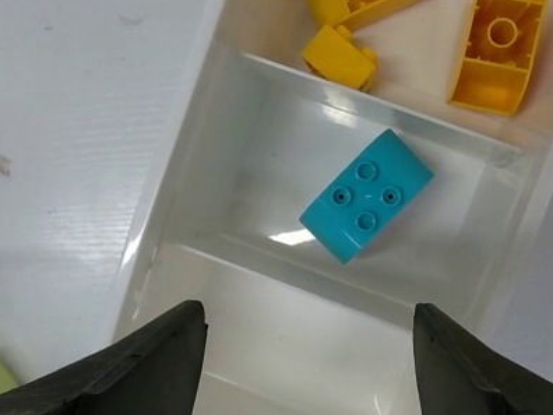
Q: Which has more distance from the camera: the surface at [270, 201] or the cyan lego at [365, 193]?
A: surface at [270, 201]
Q: Of the two, the surface at [0, 295] and the larger container at [183, 179], which one is farther back?
A: surface at [0, 295]
Q: Estimate the distance between the camera and the surface at [419, 379]. I need it in mm. Leave out the unit.
A: 131
